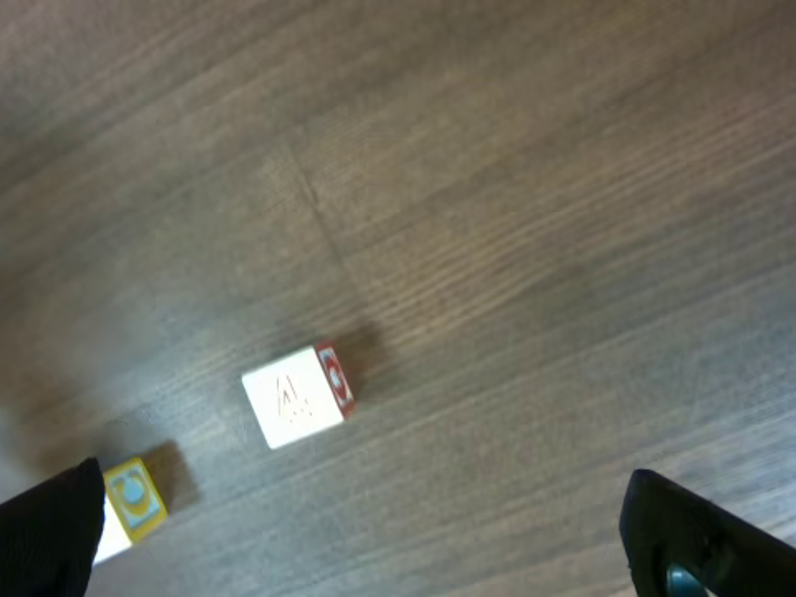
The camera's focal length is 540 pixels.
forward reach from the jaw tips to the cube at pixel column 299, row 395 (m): 0.091
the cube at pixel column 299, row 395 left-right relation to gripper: left
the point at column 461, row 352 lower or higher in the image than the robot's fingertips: higher
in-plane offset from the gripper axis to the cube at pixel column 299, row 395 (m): left by 0.024, down by 0.042
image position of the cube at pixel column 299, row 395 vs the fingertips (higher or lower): higher
